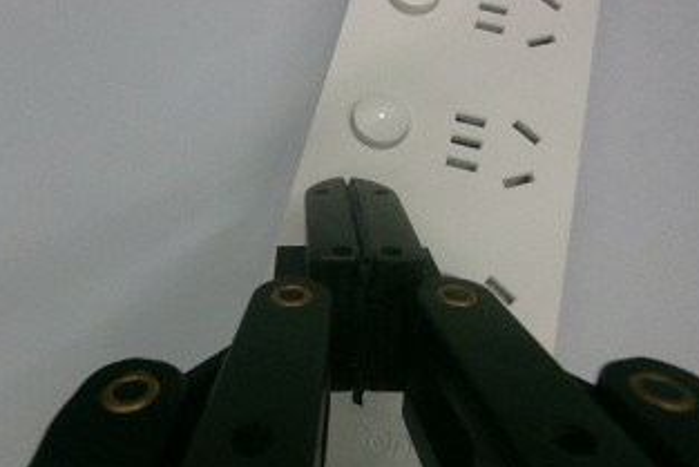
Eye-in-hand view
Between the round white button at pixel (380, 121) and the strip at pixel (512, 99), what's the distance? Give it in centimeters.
3.6 centimeters

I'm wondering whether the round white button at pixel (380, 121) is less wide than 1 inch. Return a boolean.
True

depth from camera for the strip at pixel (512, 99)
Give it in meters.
0.126 meters

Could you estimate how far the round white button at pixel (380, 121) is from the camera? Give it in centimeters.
12.0 centimeters

